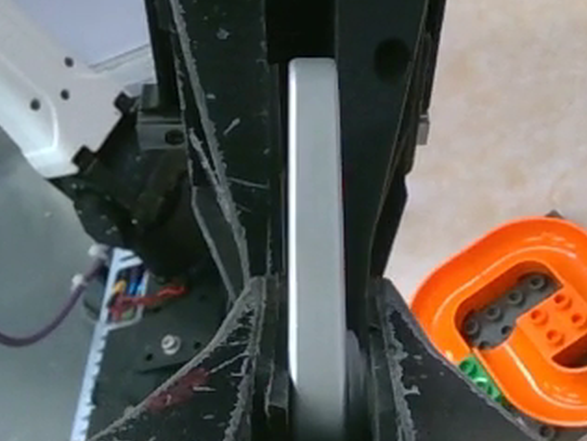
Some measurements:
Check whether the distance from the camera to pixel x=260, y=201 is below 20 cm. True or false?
True
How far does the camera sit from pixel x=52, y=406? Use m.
About 0.616 m
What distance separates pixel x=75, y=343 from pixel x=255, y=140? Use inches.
About 20.6 in
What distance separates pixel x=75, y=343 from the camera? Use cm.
About 64.8 cm
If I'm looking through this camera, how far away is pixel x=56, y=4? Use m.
About 0.838 m
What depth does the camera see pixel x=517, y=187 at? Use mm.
About 539 mm
